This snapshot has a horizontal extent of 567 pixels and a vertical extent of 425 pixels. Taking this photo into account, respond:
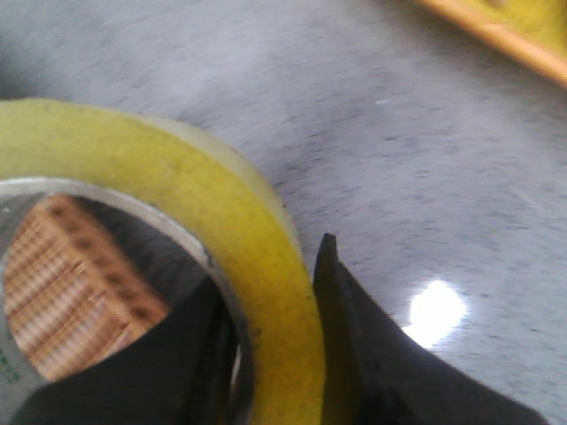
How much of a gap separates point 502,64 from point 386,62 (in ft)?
0.217

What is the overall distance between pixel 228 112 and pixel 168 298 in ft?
0.391

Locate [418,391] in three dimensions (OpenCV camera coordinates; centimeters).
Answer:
(1.9, 2.9, 6.3)

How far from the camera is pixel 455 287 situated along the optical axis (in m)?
0.240

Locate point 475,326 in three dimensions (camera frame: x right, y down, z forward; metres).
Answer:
(0.103, 0.072, 0.235)

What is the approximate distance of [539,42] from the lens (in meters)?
0.190

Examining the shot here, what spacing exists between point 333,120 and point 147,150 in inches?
7.54

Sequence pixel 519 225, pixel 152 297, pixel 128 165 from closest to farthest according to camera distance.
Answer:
pixel 128 165
pixel 152 297
pixel 519 225

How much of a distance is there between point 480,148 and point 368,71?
3.14 inches

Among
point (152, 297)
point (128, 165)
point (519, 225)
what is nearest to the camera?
point (128, 165)

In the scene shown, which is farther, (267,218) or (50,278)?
(50,278)

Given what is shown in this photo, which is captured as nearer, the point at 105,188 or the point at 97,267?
the point at 105,188

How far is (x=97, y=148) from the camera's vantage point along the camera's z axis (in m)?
0.084

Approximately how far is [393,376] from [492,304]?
0.645 feet

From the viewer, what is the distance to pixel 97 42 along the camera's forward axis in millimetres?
295

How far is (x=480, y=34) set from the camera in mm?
199

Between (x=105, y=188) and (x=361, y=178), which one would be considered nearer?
(x=105, y=188)

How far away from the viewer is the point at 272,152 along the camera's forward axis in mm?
266

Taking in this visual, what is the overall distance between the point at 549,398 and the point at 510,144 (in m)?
0.136

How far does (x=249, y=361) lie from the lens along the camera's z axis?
9.2 cm

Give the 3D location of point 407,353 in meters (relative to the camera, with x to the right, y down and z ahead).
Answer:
(0.021, 0.028, 0.076)

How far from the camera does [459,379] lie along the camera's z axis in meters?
0.069

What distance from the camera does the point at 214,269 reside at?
89mm
